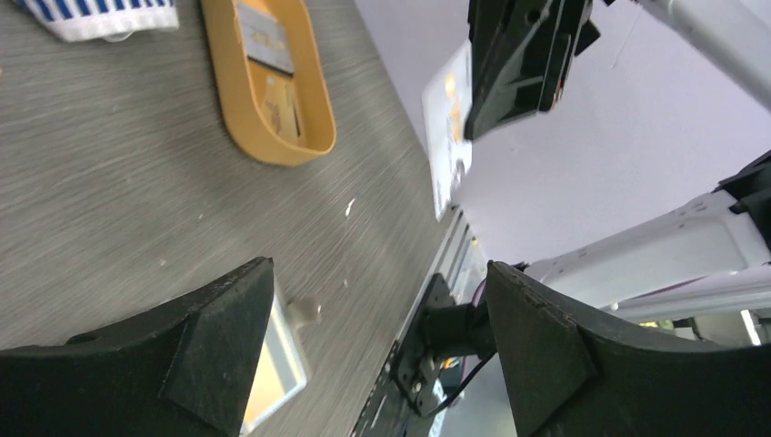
what's the forward distance to the white credit card at (448, 95) from the fingertips along the gripper's axis
around 93 mm
Left of the end effector or right of it, where's the white credit card at (448, 95)?
right
